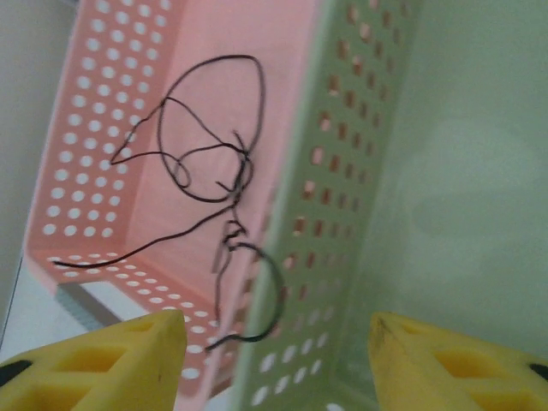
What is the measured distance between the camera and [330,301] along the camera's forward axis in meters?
0.18

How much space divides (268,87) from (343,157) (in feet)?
0.35

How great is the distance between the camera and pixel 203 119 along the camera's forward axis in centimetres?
27.3

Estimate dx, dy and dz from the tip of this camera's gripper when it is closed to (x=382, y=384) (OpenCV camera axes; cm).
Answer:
(2.6, 1.2, -1.0)

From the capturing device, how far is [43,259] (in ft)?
0.82

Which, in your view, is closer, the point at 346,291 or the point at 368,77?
the point at 368,77

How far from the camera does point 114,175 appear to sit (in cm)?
29.3

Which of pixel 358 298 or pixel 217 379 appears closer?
pixel 217 379

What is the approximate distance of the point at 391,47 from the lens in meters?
0.17

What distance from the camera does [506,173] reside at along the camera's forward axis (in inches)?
6.11

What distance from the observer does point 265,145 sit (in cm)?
23.4

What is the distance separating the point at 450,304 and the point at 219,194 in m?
0.17

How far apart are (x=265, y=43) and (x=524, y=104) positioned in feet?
0.55

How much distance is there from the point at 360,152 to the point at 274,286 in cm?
8.0

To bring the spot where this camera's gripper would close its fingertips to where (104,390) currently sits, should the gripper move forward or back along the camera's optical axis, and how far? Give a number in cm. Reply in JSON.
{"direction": "back", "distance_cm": 3.8}

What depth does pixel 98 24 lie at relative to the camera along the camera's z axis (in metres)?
0.25

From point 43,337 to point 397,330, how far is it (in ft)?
1.52

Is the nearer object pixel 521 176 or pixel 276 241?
pixel 276 241

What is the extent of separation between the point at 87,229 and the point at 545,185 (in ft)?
1.03

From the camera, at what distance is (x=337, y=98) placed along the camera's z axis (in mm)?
142

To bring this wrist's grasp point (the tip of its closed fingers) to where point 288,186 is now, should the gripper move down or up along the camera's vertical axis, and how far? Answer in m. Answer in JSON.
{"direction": "up", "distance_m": 0.041}

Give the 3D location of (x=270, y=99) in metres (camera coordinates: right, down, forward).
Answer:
(-0.002, -0.074, 0.236)

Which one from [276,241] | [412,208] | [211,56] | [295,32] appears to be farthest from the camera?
[211,56]

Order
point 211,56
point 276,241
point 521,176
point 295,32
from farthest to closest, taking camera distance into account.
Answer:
point 211,56 > point 295,32 > point 521,176 > point 276,241

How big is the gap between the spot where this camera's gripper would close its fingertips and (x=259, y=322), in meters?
0.04

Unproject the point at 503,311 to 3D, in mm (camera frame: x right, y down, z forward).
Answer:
(105, 48, 151)

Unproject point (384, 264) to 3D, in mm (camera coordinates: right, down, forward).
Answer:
(61, 32, 183)
